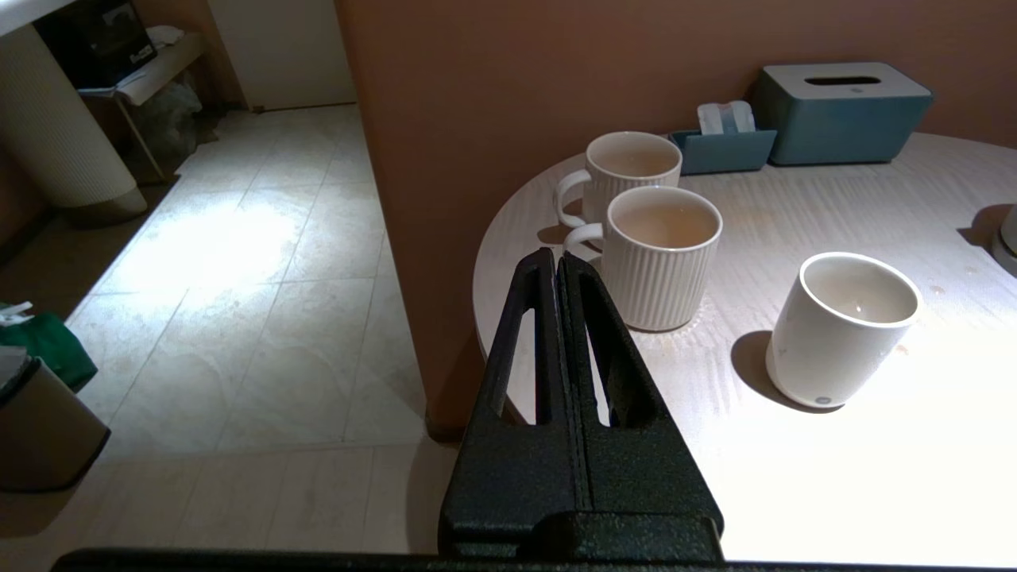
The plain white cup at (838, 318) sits 32.7 cm from the camera.
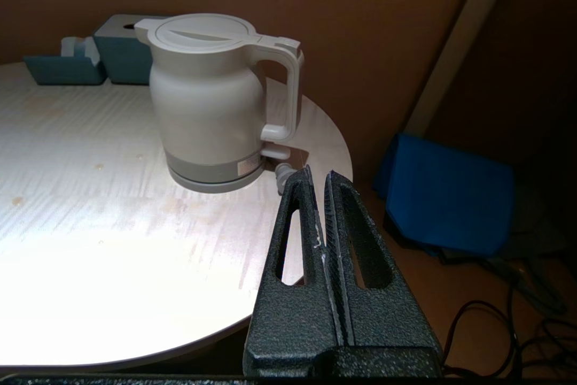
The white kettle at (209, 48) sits 33.8 cm from the camera.
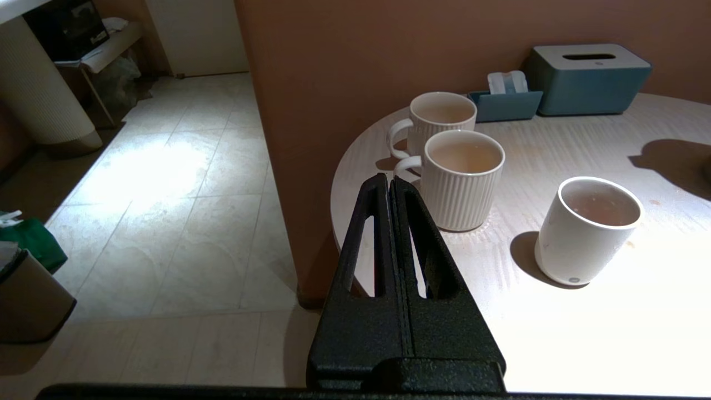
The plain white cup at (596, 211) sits 38.1 cm from the camera.
